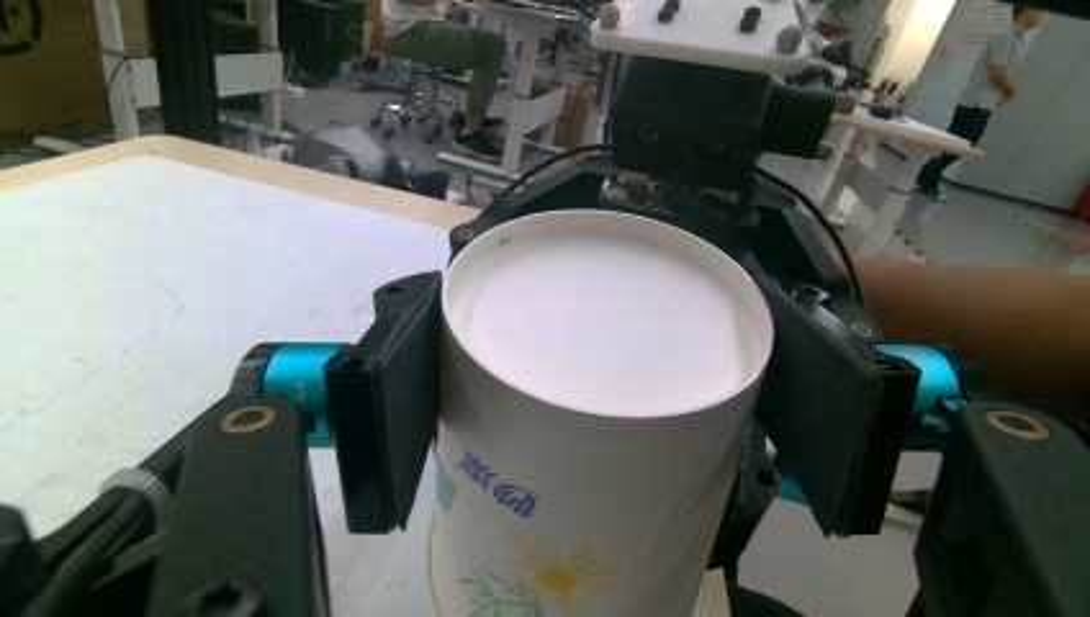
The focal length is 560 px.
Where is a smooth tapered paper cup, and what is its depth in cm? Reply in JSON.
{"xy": [607, 343], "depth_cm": 9.1}
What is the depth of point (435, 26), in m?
2.75
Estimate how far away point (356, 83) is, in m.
3.82
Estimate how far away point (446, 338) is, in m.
0.09
